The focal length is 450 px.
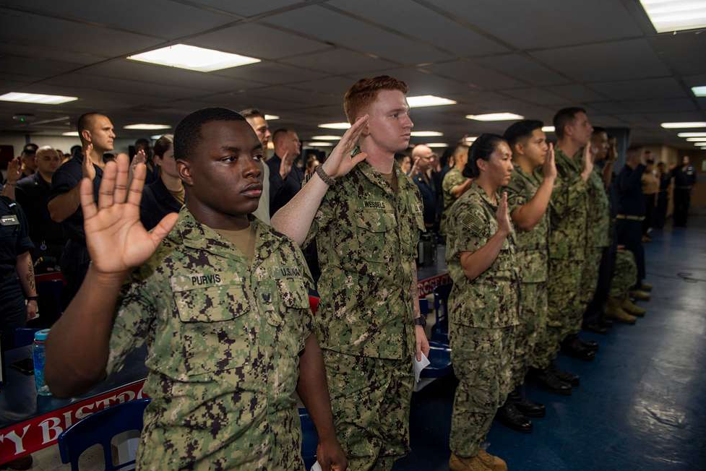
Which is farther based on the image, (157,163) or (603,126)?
(603,126)

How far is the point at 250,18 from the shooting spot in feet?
10.5

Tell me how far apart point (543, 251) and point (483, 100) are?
4440 millimetres

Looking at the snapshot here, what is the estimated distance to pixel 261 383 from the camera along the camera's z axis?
3.55 feet

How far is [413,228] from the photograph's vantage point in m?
1.93

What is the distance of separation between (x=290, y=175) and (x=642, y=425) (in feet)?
11.6

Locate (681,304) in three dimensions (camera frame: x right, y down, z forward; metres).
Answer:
(4.07, 0.86, 5.58)

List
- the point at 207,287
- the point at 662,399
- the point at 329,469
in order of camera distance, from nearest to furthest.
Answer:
the point at 207,287 → the point at 329,469 → the point at 662,399

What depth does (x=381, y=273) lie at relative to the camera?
69.8 inches

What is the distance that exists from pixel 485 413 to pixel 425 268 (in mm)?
1718

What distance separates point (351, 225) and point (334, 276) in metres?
0.22

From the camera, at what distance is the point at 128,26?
3.34 metres

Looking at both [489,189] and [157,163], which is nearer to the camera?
[489,189]

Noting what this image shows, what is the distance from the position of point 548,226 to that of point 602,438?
53.6 inches

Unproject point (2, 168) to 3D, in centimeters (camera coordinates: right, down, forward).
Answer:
(-988, -189, 1263)

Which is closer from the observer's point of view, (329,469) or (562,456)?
(329,469)

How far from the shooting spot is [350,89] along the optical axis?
6.22ft

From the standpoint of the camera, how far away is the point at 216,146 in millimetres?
1105

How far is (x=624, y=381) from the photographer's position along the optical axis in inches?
140

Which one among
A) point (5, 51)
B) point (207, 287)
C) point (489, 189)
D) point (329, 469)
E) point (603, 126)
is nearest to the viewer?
point (207, 287)

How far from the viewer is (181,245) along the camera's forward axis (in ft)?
3.54

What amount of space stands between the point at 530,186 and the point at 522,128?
0.40 m

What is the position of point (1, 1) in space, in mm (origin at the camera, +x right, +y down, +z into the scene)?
(-2190, -1458, 2790)
